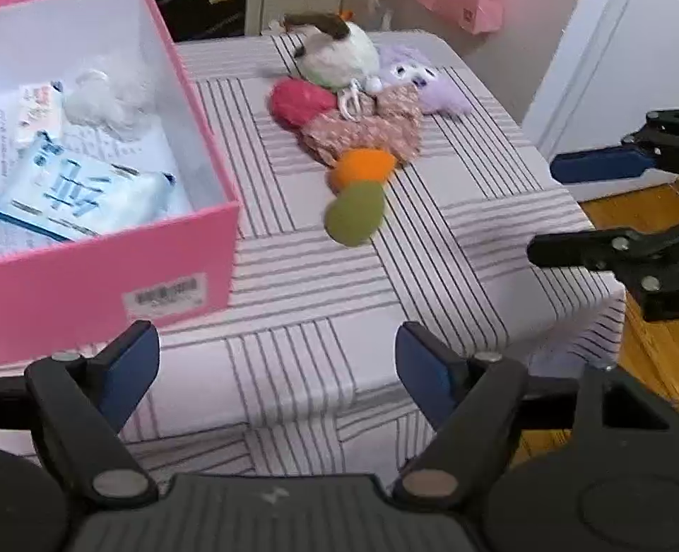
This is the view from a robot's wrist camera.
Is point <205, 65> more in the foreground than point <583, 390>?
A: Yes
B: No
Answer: B
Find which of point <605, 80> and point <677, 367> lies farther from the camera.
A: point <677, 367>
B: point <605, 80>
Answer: A
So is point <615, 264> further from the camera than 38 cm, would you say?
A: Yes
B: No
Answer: B
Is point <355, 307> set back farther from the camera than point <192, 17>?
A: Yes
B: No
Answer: B
